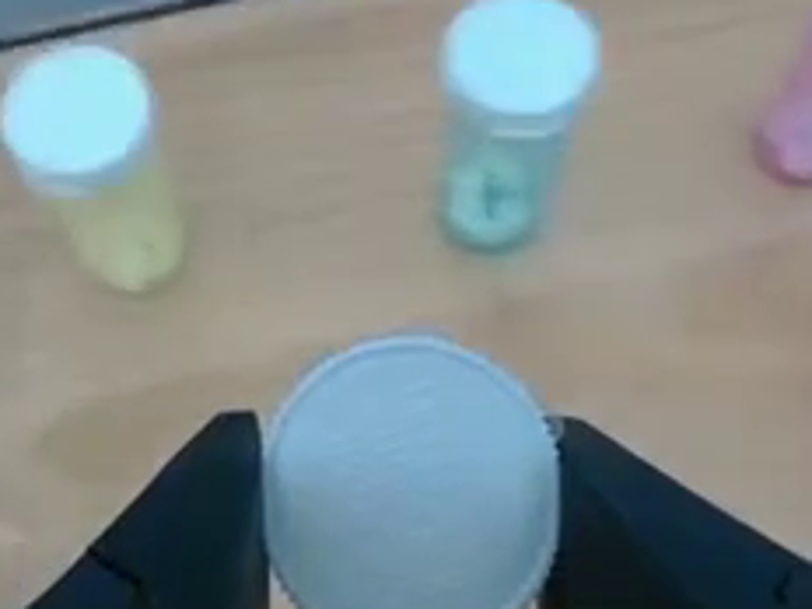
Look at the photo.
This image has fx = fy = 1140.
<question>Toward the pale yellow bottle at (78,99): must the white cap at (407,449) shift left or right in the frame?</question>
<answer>left</answer>
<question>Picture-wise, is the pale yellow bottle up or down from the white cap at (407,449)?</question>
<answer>up</answer>
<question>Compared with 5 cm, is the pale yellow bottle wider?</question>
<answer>no</answer>
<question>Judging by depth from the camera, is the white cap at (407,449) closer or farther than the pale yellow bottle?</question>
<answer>closer</answer>
